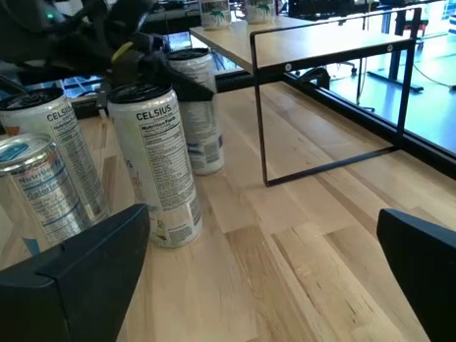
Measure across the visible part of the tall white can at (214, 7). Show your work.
Real span: about 5.1 cm
Opposite edges: (200, 9), (228, 6)
Apparent span = sqrt((228 - 200)^2 + (9 - 6)^2) = 28 px
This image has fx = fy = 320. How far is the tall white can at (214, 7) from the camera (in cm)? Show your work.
Depth = focal length * real span / apparent span = 320 * 5.1 / 28 = 58.3 cm
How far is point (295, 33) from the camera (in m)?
0.460
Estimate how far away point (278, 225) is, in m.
0.337
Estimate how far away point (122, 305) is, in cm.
8.4
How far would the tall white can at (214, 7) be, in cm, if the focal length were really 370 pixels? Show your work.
Depth = focal length * real span / apparent span = 370 * 5.1 / 28 = 67.4 cm
